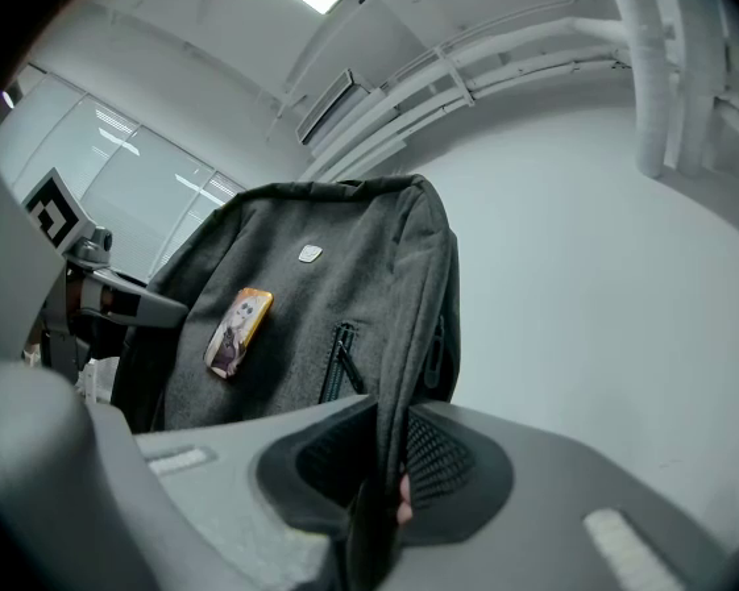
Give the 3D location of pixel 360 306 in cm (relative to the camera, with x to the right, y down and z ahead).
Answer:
(-0.7, 0.8, 14.2)

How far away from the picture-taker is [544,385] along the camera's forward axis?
41.1cm

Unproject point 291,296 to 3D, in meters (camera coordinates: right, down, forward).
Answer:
(-0.062, 0.001, 0.156)

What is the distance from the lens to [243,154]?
1.83 m

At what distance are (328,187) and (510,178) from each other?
1065 millimetres

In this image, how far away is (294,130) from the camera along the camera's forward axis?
215.7cm

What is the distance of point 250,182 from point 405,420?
2652 millimetres

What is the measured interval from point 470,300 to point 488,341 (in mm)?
180

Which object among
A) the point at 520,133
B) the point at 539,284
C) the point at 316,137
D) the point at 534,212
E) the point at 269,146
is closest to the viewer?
the point at 539,284

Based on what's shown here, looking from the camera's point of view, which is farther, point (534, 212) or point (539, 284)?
point (534, 212)

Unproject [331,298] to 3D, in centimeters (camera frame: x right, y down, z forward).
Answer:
(-2.8, 0.2, 14.7)

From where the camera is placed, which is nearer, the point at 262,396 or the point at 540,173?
the point at 262,396

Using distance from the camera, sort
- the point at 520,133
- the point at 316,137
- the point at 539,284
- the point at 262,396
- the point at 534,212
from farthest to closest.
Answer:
the point at 316,137 > the point at 520,133 > the point at 534,212 > the point at 539,284 > the point at 262,396

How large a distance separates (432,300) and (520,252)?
0.77 m

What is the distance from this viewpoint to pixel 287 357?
5.51 inches

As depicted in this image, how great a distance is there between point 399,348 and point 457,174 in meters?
1.39

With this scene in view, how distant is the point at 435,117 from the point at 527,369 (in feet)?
5.49

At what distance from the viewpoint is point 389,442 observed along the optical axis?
8.4 cm

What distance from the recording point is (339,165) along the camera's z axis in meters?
1.81

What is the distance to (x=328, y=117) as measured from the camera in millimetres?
1492

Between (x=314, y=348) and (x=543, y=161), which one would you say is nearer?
(x=314, y=348)

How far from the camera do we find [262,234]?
7.38 inches

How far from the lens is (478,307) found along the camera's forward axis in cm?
67.4
